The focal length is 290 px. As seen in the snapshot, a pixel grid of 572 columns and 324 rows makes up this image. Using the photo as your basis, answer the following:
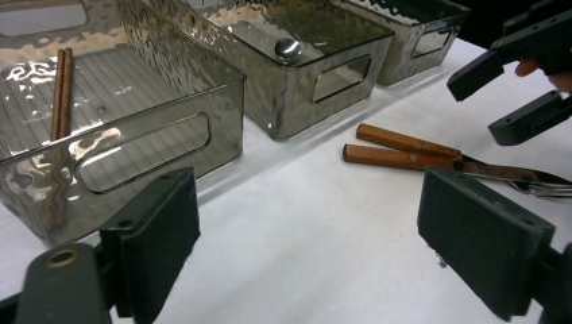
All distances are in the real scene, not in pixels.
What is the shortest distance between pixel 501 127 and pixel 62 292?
0.233 meters

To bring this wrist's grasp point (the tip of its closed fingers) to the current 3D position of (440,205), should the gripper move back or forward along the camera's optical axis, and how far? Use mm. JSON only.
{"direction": "back", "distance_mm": 26}

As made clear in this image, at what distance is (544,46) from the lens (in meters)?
0.215

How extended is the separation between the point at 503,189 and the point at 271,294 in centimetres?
23.0

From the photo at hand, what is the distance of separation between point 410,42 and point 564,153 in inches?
8.01

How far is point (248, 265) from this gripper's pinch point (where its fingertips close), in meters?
0.101

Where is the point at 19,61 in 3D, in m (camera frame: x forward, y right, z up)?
(0.318, -0.291, 0.110)

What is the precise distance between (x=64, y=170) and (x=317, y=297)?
160mm

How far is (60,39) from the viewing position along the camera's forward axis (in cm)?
33.1

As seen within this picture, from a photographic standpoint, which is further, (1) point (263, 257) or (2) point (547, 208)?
(2) point (547, 208)

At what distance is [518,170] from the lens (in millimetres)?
267

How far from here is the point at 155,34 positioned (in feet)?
0.959

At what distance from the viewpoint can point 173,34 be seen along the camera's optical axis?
0.263m

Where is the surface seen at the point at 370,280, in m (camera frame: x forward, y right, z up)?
(0.190, 0.055, -0.077)

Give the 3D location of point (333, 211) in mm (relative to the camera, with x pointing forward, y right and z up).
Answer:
(227, 37, -38)

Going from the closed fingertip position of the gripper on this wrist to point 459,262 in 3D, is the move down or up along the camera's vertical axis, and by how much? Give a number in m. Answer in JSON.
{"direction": "down", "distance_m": 0.021}

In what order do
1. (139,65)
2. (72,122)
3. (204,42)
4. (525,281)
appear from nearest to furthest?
1. (525,281)
2. (72,122)
3. (204,42)
4. (139,65)

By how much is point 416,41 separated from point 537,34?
0.461 ft

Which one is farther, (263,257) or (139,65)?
(139,65)

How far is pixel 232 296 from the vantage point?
17.4 centimetres

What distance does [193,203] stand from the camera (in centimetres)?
9.3

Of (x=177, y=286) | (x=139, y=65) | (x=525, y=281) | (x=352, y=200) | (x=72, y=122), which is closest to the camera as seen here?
(x=525, y=281)

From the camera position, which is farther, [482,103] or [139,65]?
[482,103]

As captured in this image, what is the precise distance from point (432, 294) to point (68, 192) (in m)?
0.228

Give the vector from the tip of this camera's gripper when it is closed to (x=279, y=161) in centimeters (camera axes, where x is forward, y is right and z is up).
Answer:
(14.5, -1.5, 0.8)

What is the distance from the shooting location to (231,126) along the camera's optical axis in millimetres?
223

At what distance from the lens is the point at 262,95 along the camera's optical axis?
0.848 ft
